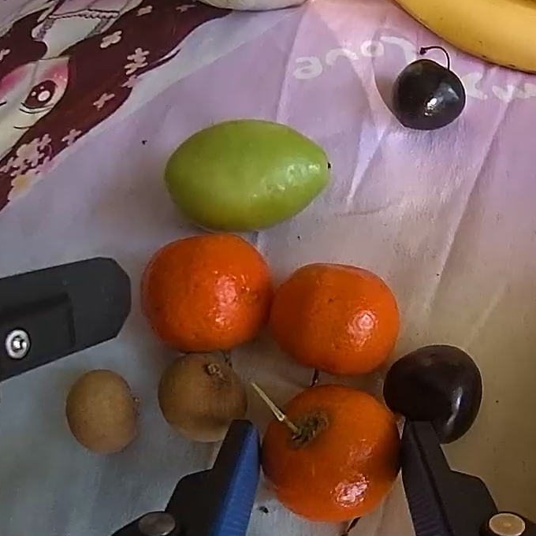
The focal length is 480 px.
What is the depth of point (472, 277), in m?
0.155
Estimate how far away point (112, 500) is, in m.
0.138
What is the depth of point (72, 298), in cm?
9.1
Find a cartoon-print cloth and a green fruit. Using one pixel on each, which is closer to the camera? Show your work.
Cartoon-print cloth: at (20, 121), depth ~ 21.1 cm
Green fruit: at (239, 175), depth ~ 14.5 cm
Compare the depths: 14.5 < 21.1
Closer: green fruit
